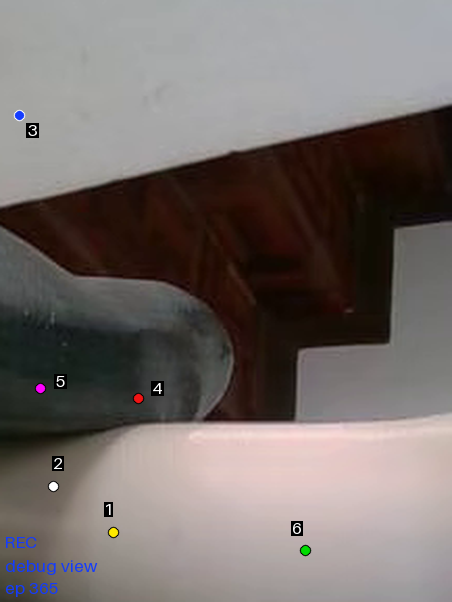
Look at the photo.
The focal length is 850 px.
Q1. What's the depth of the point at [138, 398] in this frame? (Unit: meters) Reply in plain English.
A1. The distance from the camera to the point at [138, 398] is 0.077 m.

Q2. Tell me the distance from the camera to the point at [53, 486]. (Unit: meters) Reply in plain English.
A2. The point at [53, 486] has a depth from the camera of 0.073 m.

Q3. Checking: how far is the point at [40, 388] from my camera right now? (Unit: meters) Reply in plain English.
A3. Along the camera's viewing axis, the point at [40, 388] is 0.067 m out.

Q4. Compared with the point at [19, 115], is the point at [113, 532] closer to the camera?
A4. Yes

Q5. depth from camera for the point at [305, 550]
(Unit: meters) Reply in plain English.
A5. From the look of it, the point at [305, 550] is 0.060 m from the camera.

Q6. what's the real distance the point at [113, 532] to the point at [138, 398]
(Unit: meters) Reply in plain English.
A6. A straight line from the point at [113, 532] to the point at [138, 398] would be 0.014 m long.

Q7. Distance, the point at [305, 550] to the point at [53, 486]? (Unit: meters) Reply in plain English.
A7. The distance from the point at [305, 550] to the point at [53, 486] is 0.025 m.

